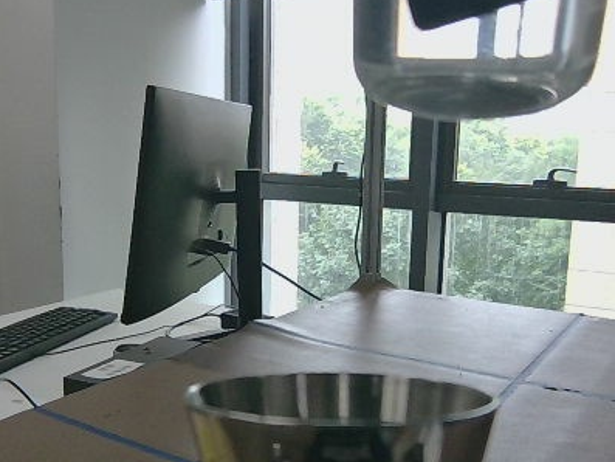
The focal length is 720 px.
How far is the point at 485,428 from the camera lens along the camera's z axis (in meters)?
0.242

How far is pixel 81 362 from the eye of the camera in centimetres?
120.2

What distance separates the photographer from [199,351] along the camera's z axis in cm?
95.6

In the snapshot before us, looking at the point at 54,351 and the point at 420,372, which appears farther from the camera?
the point at 54,351

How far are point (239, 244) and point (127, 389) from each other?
39.7cm

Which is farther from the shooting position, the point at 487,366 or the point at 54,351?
the point at 54,351

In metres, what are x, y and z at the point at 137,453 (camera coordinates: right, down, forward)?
(-0.157, 0.205, 0.647)

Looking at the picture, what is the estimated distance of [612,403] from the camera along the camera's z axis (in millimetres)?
818

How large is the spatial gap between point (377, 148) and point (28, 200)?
4.840 feet

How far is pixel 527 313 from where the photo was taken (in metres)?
1.221

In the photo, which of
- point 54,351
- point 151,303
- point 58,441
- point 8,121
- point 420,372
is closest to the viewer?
point 58,441

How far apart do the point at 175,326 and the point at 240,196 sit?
395 millimetres

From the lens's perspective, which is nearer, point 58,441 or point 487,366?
point 58,441

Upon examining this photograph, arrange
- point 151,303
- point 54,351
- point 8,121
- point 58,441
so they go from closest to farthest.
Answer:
1. point 58,441
2. point 151,303
3. point 54,351
4. point 8,121

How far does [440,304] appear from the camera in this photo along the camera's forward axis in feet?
4.198

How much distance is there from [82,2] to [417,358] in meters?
1.884

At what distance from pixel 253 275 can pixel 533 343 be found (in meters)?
0.439

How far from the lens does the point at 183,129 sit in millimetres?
1010

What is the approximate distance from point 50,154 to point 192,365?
1.615 m

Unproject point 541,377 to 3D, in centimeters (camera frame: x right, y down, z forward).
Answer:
(29.0, 18.2, 90.3)

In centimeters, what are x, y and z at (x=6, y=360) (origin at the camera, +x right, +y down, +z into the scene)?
(-49.6, 21.3, 115.7)

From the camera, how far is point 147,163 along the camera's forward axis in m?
0.922

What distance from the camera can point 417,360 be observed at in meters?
0.950
